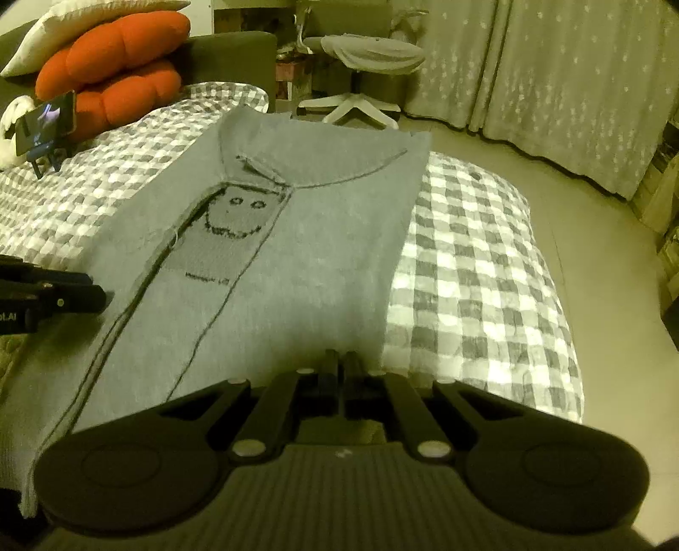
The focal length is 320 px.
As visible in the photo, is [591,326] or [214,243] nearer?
[214,243]

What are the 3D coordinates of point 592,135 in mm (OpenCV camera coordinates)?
(1446, -840, 1233)

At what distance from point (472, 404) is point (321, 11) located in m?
1.682

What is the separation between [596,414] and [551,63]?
5.447ft

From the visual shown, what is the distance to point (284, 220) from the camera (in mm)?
244

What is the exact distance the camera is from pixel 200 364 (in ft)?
0.546

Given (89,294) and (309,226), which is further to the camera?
(309,226)

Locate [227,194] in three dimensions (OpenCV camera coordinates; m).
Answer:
(-0.107, -0.083, 0.279)

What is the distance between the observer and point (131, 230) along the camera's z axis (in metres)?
0.235

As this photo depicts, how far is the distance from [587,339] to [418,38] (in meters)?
1.659

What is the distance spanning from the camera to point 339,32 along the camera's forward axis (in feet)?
4.056

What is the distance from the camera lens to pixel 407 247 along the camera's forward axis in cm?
25.0

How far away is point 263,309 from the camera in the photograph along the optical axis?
0.194 m

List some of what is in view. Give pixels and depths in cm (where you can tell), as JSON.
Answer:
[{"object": "phone", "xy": [46, 121]}, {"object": "chair", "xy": [360, 63], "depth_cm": 107.4}]

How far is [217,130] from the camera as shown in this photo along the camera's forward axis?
14.06 inches

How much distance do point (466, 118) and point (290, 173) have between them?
169.6cm

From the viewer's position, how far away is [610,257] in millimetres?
1015

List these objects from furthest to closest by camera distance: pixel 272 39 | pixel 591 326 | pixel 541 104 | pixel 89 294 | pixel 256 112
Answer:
pixel 541 104 > pixel 591 326 > pixel 272 39 > pixel 256 112 > pixel 89 294
